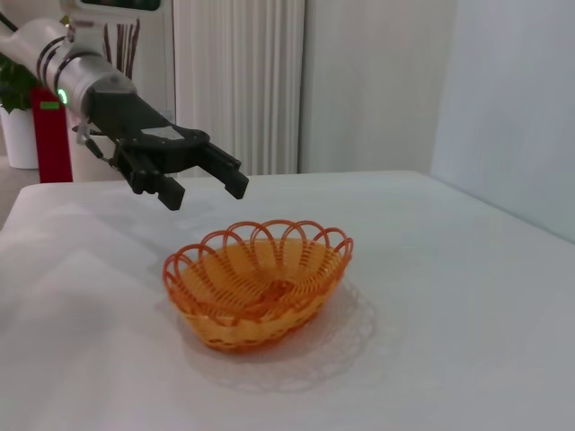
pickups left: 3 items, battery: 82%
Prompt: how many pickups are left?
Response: 3 items

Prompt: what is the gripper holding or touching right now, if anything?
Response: nothing, it's open and empty

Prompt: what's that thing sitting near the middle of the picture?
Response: it's an orange woven basket with a looped rim.

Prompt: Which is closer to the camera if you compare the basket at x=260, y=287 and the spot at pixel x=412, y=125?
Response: the basket at x=260, y=287

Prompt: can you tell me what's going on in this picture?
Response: a robot arm with a dark gripper reaches in from the upper left over a white table with an orange woven basket on it, with pale curtains behind.

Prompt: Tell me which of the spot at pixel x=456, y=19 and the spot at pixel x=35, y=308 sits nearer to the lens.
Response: the spot at pixel x=35, y=308

